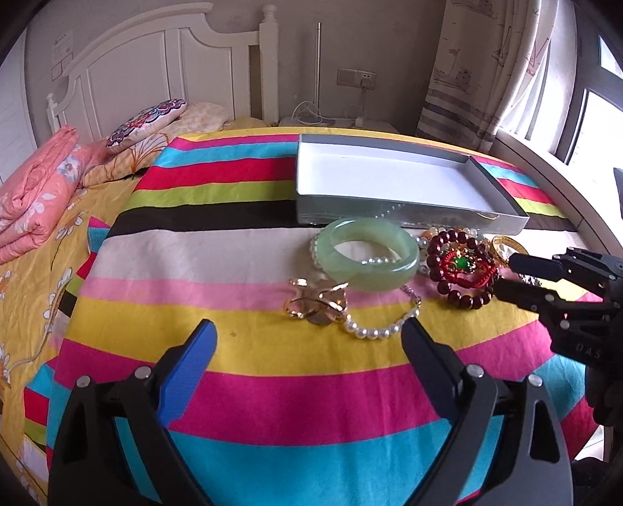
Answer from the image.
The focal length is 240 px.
Let me know the depth of the striped cloth at 270,374. I need it in cm. Use a full sentence. -> The distance from the camera to the striped cloth at 270,374 comes out to 13.0 cm.
is point 237,143 behind point 329,248 depth-wise
(yes/no) -> Yes
Which is nearer to us in this shot, point 261,442 or point 197,227? Use a full sentence. -> Out of point 261,442 and point 197,227, closest to the camera is point 261,442.
Find the distance between point 428,195 and the camera. I need it in cm. Use a full sentence. -> The range from the camera to point 428,195 is 27.2 cm.
What's the distance from my viewpoint to point 182,367 in cm? Use a full sentence. -> The camera sees point 182,367 at a depth of 7.3 cm.
